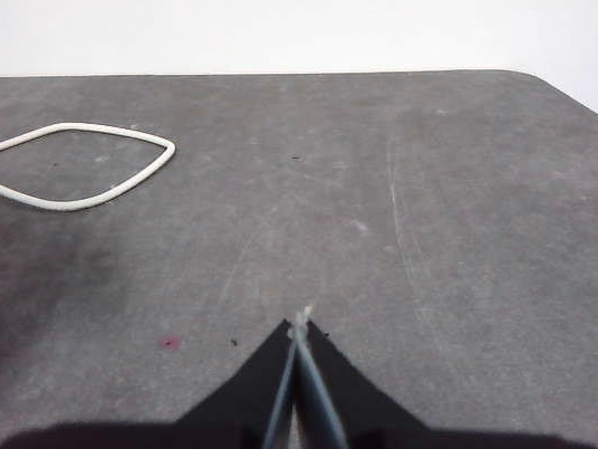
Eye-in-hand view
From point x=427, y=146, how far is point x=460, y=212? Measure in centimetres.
13.4 centimetres

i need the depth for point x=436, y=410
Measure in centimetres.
24.9 centimetres

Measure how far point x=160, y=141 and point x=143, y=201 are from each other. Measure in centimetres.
11.6 centimetres

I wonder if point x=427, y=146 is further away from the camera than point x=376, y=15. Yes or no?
No

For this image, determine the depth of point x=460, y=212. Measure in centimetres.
41.3 centimetres

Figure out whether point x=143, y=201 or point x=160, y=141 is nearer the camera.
Point x=143, y=201

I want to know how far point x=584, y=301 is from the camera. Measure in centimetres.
32.3 centimetres

